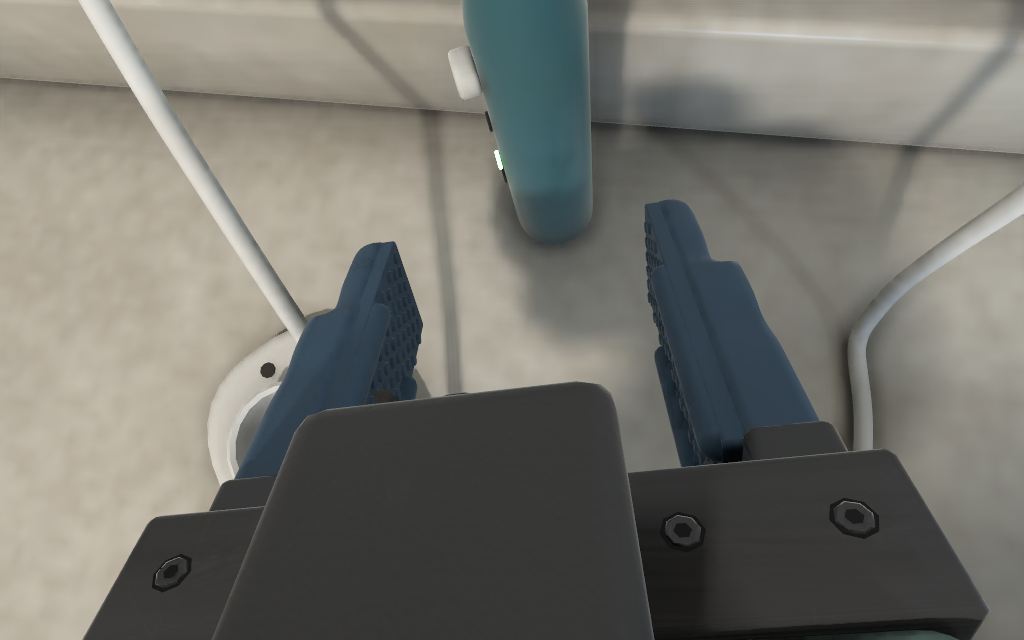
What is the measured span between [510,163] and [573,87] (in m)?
0.040

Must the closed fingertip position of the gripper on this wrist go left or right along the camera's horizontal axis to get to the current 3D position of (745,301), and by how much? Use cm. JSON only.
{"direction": "right", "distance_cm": 3.9}

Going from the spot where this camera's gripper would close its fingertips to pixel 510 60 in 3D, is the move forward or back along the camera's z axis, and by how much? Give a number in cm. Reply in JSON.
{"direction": "back", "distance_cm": 2.6}

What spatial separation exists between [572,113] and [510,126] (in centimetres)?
1.6

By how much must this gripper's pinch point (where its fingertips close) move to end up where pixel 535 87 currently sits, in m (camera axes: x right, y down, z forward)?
(0.002, -0.040, -0.018)

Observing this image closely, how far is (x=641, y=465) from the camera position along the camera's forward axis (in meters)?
0.214

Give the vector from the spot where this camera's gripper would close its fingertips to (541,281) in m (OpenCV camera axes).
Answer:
(0.008, -0.001, 0.077)

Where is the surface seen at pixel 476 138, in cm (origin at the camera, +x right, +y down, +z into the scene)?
(-1.5, -7.6, 25.3)

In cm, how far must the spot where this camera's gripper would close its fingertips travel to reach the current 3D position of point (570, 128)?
4.0

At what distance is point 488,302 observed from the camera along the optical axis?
0.772ft

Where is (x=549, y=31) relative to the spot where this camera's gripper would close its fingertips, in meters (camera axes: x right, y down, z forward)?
(0.004, -0.046, -0.032)

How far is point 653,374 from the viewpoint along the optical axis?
0.723 ft

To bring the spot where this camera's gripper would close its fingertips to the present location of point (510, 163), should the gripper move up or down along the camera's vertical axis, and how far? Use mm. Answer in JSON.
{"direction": "up", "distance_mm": 34}

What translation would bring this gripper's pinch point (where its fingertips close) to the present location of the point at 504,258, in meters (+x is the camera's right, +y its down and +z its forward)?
(-0.006, -0.011, 0.081)

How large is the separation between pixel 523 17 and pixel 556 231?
107mm

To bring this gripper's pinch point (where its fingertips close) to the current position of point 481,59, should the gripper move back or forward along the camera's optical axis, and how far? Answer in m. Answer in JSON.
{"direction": "back", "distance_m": 0.021}

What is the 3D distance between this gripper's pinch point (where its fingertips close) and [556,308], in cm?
7.5

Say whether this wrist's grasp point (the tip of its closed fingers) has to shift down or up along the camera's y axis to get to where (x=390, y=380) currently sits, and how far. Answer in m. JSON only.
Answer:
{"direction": "down", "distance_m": 0.027}

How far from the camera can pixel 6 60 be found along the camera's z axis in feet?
0.896

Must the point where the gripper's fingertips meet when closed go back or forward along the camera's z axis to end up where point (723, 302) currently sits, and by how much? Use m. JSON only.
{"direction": "back", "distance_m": 0.048}
